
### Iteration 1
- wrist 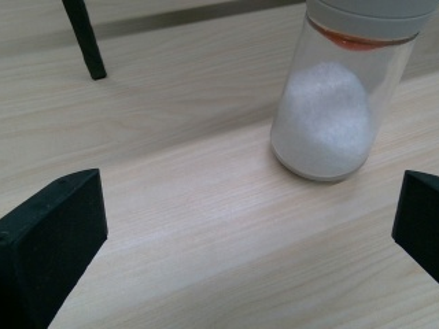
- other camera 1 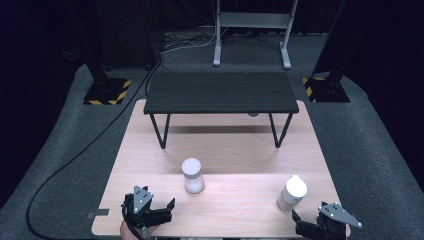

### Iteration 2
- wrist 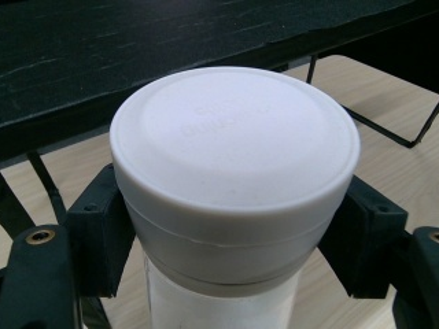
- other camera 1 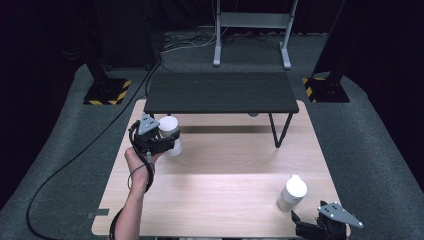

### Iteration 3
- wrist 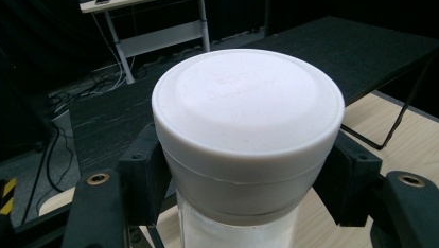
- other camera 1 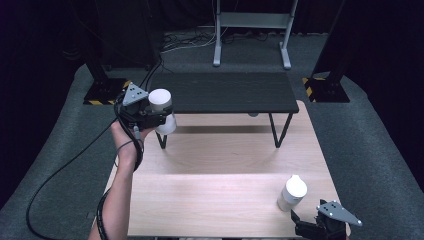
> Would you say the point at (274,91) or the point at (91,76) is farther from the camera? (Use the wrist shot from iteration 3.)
point at (91,76)
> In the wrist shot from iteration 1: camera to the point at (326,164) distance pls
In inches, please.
8.4
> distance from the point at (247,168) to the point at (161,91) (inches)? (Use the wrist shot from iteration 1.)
4.7
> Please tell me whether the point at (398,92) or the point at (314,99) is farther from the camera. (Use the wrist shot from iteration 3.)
point at (398,92)
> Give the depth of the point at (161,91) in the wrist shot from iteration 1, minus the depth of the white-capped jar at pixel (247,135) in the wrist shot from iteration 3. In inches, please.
9.0
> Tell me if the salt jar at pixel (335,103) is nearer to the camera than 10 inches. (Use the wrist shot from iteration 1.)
Yes
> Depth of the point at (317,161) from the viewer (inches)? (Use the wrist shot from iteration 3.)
2.5
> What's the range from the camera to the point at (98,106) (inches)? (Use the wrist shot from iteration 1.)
10.8
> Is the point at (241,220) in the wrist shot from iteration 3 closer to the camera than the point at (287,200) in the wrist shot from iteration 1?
Yes
